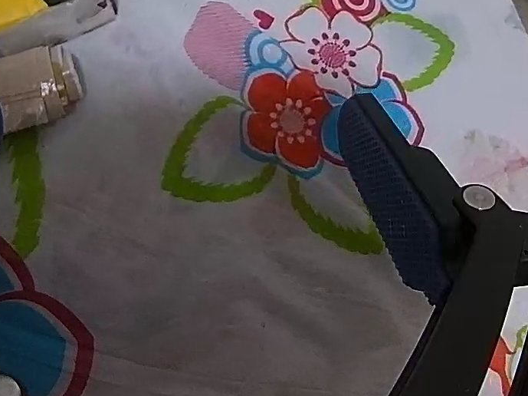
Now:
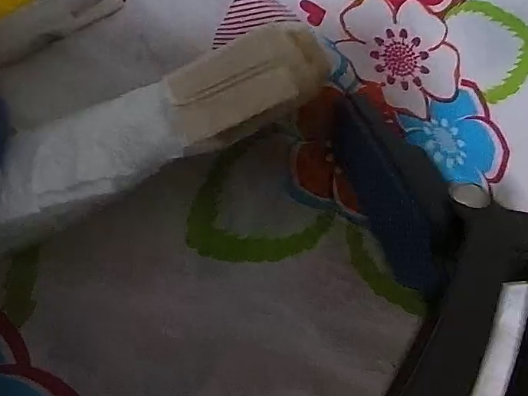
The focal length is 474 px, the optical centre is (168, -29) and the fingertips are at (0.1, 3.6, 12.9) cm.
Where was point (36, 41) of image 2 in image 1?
[45, 41]
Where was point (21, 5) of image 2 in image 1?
[38, 11]
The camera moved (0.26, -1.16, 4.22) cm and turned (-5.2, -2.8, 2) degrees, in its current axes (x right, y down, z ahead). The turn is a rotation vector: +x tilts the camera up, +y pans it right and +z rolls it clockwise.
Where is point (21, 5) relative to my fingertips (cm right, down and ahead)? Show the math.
In image 1: (38, 11)
Lens distortion: small
With the camera's turn undone = (38, 11) rotated by (5.2, 2.8, -2) degrees = (64, -28)
Shift in x = 64 - 21 = 43 px
Pixels from centre = 64 - 168 = -104 px
Depth = (focal length × move right - pixels from centre × move ahead) / shift = (474 × 0.26 - (-104) × 4.22) / 43 = (123.24 - (-438.88)) / 43 = 562.12 / 43 = 13.1 cm
Right of the camera ≈ -4.2 cm
Down from the camera ≈ 1.0 cm
Offset = (right, down, depth) - fingertips = (-4.2, 1.0, 13.1) - (0.1, 3.6, 12.9) = (-4.3, -2.6, 0.2) cm
Would closing now pinch that exact spot? no
